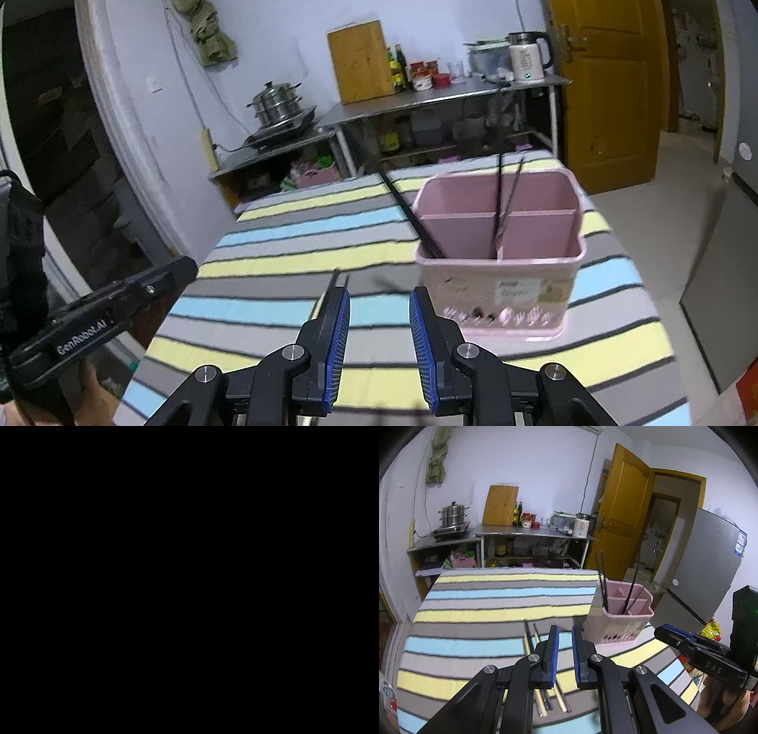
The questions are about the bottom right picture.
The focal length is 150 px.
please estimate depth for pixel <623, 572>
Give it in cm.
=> It's about 214.5 centimetres away.
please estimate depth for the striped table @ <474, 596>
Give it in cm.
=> It's about 39.4 centimetres away.
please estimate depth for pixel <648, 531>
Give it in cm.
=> It's about 308.3 centimetres away.
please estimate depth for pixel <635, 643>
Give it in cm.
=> It's about 37.4 centimetres away.
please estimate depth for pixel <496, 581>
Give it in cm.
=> It's about 48.8 centimetres away.
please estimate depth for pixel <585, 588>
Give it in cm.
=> It's about 57.9 centimetres away.
